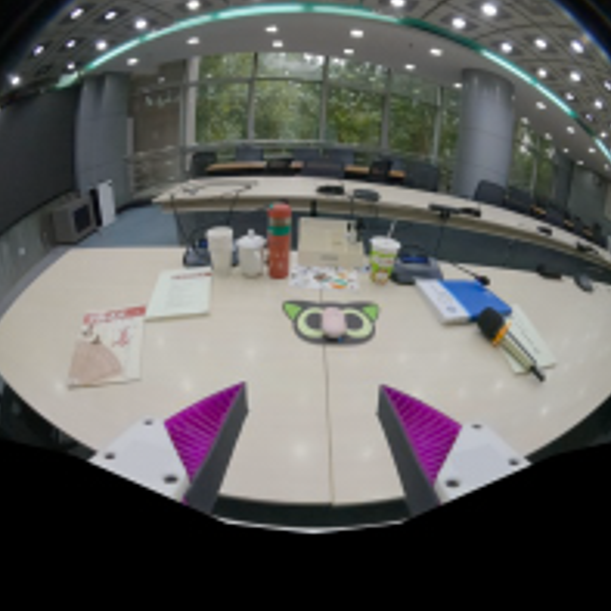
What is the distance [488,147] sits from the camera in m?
2.872

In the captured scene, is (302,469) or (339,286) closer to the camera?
(302,469)

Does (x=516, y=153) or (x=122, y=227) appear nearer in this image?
(x=122, y=227)

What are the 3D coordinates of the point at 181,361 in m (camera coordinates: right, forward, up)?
(-0.262, 0.523, -0.121)

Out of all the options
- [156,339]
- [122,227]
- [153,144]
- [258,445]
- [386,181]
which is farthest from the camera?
[153,144]

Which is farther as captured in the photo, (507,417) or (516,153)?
(516,153)

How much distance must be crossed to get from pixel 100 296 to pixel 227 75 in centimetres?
531.3

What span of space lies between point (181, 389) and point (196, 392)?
0.033 metres

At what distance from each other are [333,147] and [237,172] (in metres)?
2.433

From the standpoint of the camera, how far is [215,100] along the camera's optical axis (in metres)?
3.931

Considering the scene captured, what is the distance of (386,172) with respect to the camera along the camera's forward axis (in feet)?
9.349

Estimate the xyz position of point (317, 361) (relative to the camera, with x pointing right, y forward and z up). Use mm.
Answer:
(25, 554, -116)

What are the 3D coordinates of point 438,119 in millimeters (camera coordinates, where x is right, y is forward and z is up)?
(2877, 4286, 3979)

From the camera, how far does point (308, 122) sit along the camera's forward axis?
4.407 metres

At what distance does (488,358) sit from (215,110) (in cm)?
571.6

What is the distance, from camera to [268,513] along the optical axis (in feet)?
2.739

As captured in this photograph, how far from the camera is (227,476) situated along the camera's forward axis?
1.104 ft

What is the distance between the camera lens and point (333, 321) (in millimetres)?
620

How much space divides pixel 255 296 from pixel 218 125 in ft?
17.049

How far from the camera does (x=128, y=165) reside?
4.131 metres

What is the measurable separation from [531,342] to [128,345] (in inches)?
42.30

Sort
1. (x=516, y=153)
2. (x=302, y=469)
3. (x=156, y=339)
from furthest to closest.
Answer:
(x=516, y=153) > (x=156, y=339) > (x=302, y=469)

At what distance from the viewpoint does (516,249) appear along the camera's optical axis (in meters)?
2.352
